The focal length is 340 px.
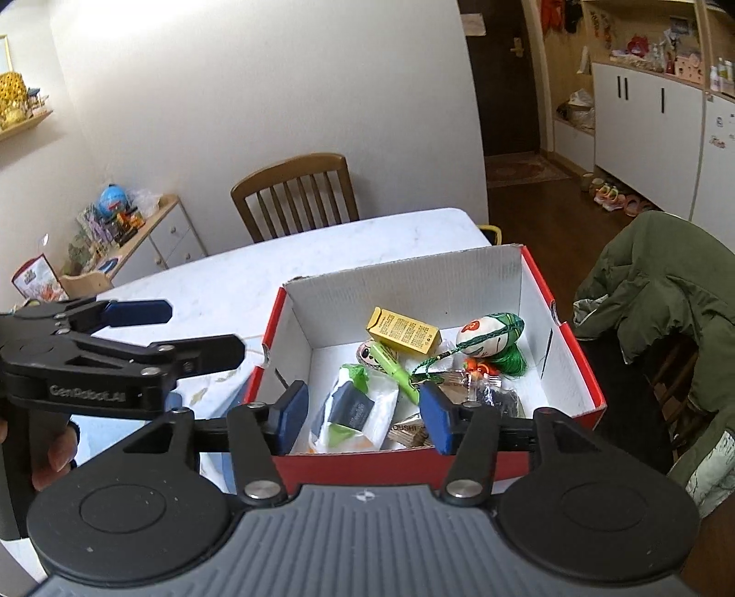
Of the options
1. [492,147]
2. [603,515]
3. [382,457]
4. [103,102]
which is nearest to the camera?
[603,515]

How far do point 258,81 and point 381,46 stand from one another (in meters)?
0.461

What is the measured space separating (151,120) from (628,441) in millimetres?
1809

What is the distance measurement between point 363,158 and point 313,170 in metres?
0.219

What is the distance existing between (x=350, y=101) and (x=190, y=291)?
89.9 cm

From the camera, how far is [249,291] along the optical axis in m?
0.598

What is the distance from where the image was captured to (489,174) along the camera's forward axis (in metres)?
2.456

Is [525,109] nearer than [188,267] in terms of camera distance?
No

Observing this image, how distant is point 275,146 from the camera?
1.191 m

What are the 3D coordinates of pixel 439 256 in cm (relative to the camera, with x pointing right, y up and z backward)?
(7.9, 5.3, -35.6)

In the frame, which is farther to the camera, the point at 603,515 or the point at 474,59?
the point at 474,59

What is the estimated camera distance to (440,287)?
1.250 feet

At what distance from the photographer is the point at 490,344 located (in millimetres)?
321

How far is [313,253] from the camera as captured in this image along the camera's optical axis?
64.0 centimetres

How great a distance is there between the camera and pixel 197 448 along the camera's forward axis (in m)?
0.081

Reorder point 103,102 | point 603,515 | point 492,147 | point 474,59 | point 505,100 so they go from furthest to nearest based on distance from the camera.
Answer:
point 492,147
point 505,100
point 474,59
point 103,102
point 603,515

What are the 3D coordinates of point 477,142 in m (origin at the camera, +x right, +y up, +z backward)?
(0.452, 0.654, -1.212)

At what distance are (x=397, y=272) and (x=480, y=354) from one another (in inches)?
4.91

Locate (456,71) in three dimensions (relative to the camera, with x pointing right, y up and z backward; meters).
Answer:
(0.340, 0.868, -1.024)

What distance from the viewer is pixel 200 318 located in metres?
0.573

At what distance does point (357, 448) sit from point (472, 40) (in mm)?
2975

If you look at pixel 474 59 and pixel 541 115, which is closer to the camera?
pixel 474 59

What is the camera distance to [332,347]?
44.2cm
